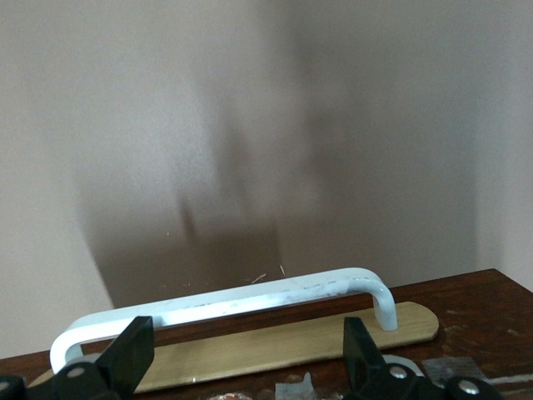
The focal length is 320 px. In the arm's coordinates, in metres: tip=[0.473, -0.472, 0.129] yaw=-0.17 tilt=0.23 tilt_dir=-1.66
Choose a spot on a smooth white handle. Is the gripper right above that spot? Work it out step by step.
Smooth white handle: at (291, 291)
Where the gripper would land: (254, 223)
Error right in the picture ~ 0.021 m
Error up in the picture ~ 0.024 m, ignoring height (the point only appears below the landing spot because of the viewpoint)
Picture right, in the arm's axes = (cos(yaw), sin(yaw)) = (cos(-0.17), sin(-0.17)) = (0.986, -0.169)
Picture up, in the arm's axes = (-sin(yaw), cos(yaw)) = (0.169, 0.986)
Move = error right * picture right + error up * picture up = 0.021 * (0.986, -0.169) + 0.024 * (0.169, 0.986) = (0.025, 0.020) m
Target = tip + move = (0.473, -0.472) + (0.025, 0.020) = (0.498, -0.452) m
Distance to move = sqrt(0.025**2 + 0.020**2) = 0.032 m
Lined up (within 0.02 m)? 0.032 >= 0.02, so no
